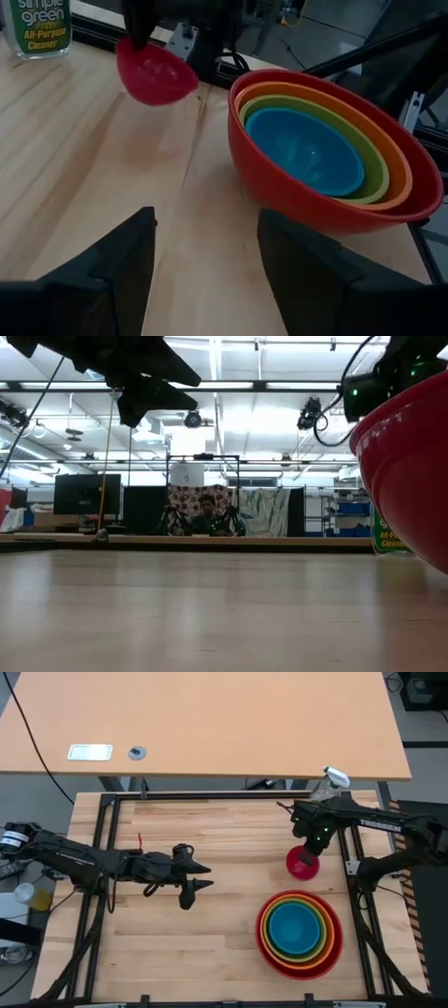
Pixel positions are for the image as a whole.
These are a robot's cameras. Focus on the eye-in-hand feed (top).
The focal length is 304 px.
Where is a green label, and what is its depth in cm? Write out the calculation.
Location: (34, 27)
Edge pixels: (14, 27), (70, 24)
Span in the image = sqrt((70 - 14)^2 + (27 - 24)^2) = 56 px
Actual span ≈ 8.5 cm
Distance from the camera = focal length * actual span / span in the image = 304 * 8.5 / 56 = 46.1 cm
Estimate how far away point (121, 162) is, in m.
0.387
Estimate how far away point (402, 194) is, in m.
0.320
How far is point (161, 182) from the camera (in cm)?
38.2
